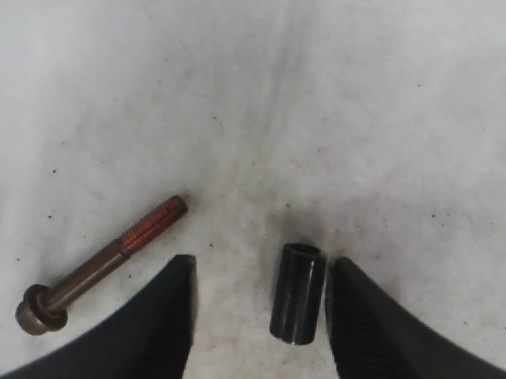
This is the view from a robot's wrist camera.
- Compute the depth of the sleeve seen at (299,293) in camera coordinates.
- 150 millimeters
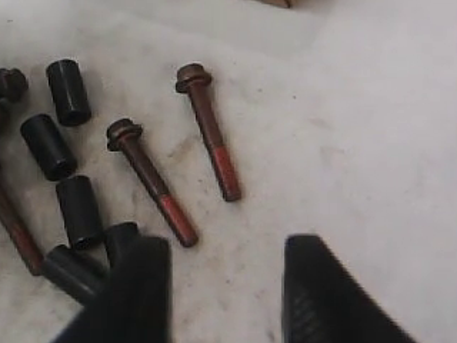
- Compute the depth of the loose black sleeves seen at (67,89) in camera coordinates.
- 380 millimeters
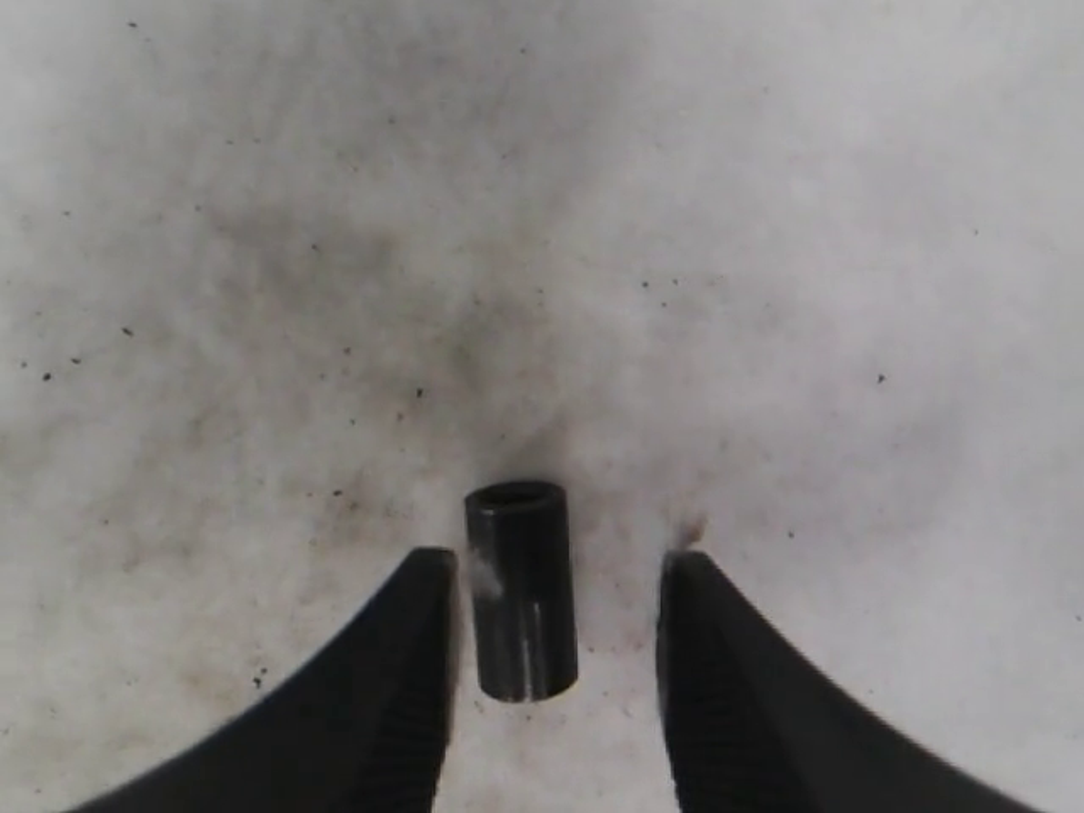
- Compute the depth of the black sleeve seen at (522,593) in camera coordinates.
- 143 millimeters
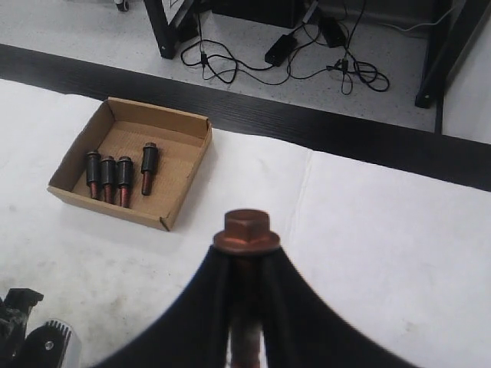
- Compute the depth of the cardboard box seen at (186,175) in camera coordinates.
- 502 millimeters
